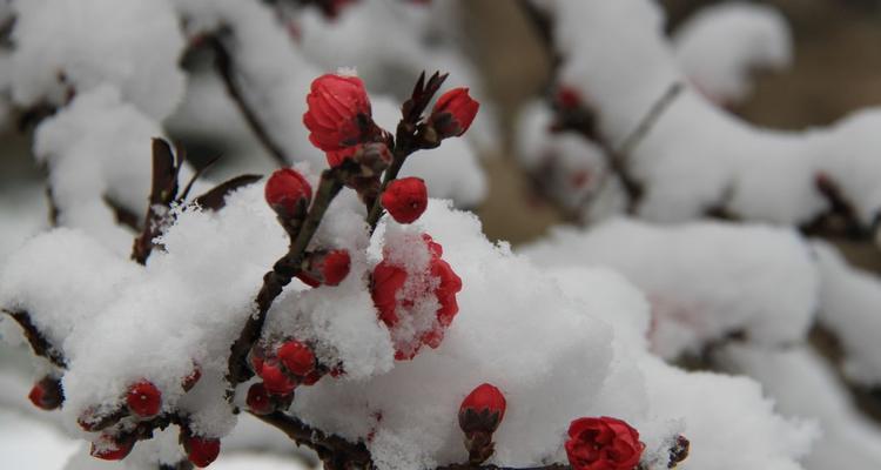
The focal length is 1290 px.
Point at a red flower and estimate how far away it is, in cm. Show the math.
Location: (399, 306)
Endpoints: (404, 358), (428, 235)
Size in the image = sqrt((428 - 404)**2 + (358 - 235)**2) = 125 px
Real size ~ 2.9 cm
Depth = focal length * real size / size in the image = 1290 * 2.9 / 125 = 29.9 cm
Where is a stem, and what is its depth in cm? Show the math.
Location: (281, 279)
Endpoints: (227, 396), (337, 170)
Size in the image = sqrt((337 - 227)**2 + (396 - 170)**2) = 251 px
Real size ~ 5.7 cm
Depth = focal length * real size / size in the image = 1290 * 5.7 / 251 = 29.3 cm
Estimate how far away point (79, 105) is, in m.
0.423
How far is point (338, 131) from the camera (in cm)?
29.3
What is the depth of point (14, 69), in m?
0.428
